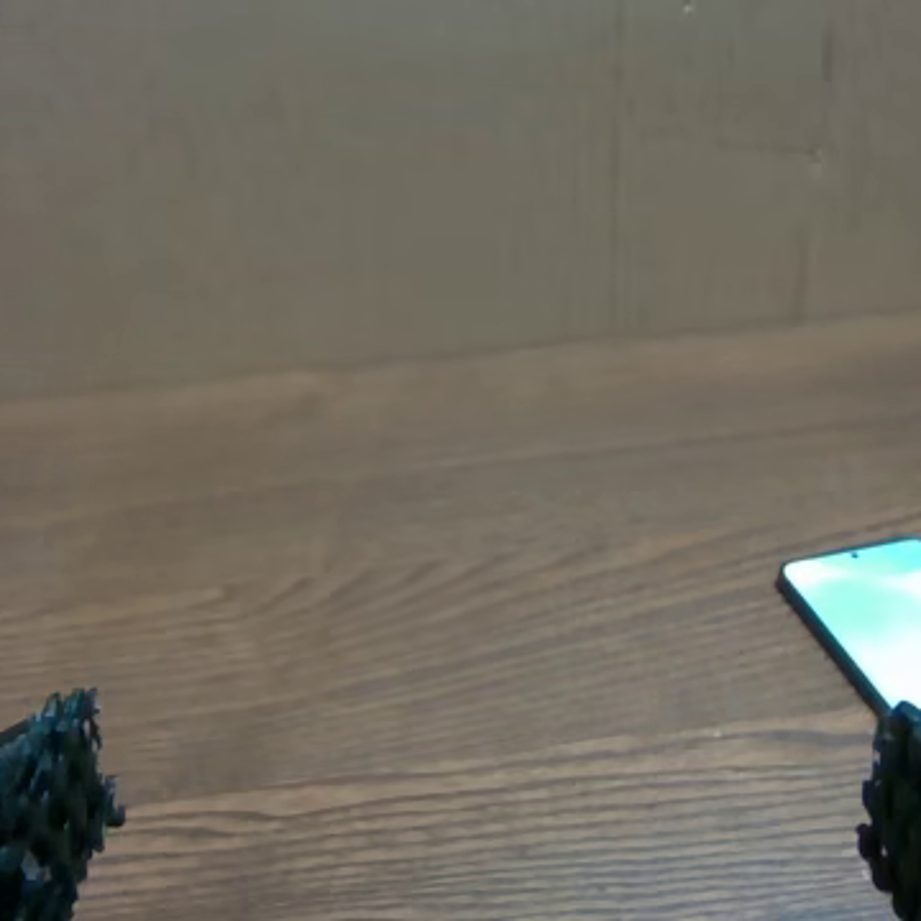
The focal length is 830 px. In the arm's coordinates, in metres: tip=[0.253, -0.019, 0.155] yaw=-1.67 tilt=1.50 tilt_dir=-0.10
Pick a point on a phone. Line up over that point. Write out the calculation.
Phone: pixel (917, 630)
Spot straight below the gripper: below the picture
Error right in the picture ≈ 0.163 m
Error up in the picture ≈ 0.187 m
Picture right, in the arm's axes = (cos(yaw), sin(yaw)) = (cos(-1.67), sin(-1.67)) = (-0.099, -0.995)
Picture up, in the arm's axes = (-sin(yaw), cos(yaw)) = (0.995, -0.099)
Move = error right * picture right + error up * picture up = 0.163 * (-0.099, -0.995) + 0.187 * (0.995, -0.099) = (0.170, -0.181) m
Goal = tip + move = (0.253, -0.019) + (0.170, -0.181) = (0.423, -0.200) m
Length of the move = sqrt(0.170^2 + (-0.181)^2) = 0.248 m
Already lined up (within 0.02 m)? 0.248 >= 0.02, so no
